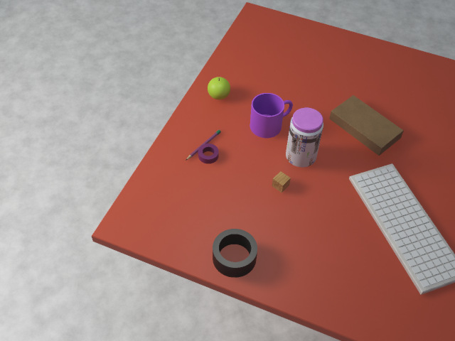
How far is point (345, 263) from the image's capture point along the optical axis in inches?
56.70

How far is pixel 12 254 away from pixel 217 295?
758mm

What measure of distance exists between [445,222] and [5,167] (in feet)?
5.57

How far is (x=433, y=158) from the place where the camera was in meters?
1.65

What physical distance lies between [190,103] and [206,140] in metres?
0.15

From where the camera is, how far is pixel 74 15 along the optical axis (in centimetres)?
299.2

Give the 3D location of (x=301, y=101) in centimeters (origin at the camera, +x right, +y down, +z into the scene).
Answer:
(21.9, -20.2, 176.6)

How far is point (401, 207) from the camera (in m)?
1.52

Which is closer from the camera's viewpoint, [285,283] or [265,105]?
[285,283]

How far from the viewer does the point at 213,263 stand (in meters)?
1.43

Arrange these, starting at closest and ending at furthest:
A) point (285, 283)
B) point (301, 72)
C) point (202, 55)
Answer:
point (285, 283) < point (301, 72) < point (202, 55)

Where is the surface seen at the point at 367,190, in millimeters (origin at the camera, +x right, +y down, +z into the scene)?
(363, 52, 1552)

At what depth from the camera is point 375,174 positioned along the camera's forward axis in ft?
5.21

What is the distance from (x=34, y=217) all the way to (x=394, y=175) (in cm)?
135.9

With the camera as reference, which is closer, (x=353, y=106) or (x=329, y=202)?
(x=329, y=202)

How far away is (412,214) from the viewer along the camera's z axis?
59.45 inches

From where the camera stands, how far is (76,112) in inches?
102.07

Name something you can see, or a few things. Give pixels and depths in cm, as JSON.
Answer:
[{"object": "mug", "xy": [268, 108], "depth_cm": 170.6}, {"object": "keyboard", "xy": [407, 227], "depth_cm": 148.5}]
